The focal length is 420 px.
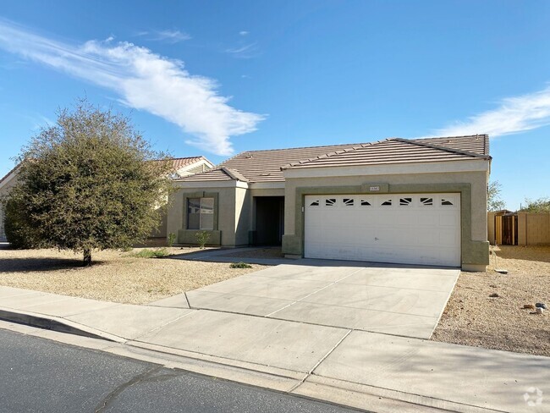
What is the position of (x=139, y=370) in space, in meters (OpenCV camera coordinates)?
(-1.71, 2.06, 5.22)

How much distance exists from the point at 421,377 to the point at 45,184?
11782mm

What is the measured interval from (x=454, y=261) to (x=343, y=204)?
4158 mm

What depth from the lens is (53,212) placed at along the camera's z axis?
11.9 meters

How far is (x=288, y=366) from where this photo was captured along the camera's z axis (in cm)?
534

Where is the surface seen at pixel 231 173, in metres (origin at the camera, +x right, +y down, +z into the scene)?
(-2.18, -1.67, 20.75)

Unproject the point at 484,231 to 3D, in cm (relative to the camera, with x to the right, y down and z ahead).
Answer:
(634, 76, 1257)

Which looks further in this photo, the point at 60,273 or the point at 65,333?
the point at 60,273

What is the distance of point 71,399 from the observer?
4.37m

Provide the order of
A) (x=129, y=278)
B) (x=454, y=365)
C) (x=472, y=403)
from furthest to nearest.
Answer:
(x=129, y=278), (x=454, y=365), (x=472, y=403)

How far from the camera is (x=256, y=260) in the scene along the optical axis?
15.1 m

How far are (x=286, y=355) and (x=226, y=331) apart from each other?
1.41 m

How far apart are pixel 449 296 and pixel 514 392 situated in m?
4.64

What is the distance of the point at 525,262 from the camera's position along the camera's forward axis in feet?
51.6

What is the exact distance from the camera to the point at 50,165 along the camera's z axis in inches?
488

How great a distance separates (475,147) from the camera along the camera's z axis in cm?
1547

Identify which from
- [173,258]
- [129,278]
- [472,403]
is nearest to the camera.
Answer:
[472,403]

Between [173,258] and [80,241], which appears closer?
[80,241]

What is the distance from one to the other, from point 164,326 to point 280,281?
430 centimetres

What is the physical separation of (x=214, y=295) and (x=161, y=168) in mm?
6753

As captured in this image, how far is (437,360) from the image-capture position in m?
5.36

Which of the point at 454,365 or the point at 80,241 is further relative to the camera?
the point at 80,241

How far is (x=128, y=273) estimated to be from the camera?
1237 cm
